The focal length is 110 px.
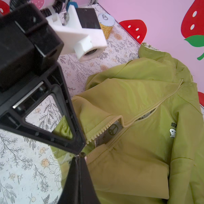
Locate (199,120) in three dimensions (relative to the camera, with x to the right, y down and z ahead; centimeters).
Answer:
(27.2, 4.9, 39.6)

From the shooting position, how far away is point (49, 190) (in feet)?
0.772

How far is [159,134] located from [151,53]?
274mm

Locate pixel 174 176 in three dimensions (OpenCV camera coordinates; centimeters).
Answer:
(16.7, 16.5, 31.7)

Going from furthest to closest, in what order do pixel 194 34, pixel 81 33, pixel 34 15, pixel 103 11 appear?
pixel 103 11, pixel 194 34, pixel 81 33, pixel 34 15

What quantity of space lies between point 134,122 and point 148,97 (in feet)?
0.254

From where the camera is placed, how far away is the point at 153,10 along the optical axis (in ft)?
1.693

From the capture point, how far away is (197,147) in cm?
35.4

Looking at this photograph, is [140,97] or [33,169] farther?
[140,97]

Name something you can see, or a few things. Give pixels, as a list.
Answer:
- jacket (138,158)

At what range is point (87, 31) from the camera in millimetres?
118

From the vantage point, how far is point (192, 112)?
39.8 cm

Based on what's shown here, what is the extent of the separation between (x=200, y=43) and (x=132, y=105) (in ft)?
1.167

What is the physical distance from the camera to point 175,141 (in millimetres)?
362

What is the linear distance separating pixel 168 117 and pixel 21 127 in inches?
16.68

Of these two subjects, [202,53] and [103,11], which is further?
[103,11]

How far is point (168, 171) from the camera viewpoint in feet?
1.050

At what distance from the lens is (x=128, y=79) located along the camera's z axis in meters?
0.389
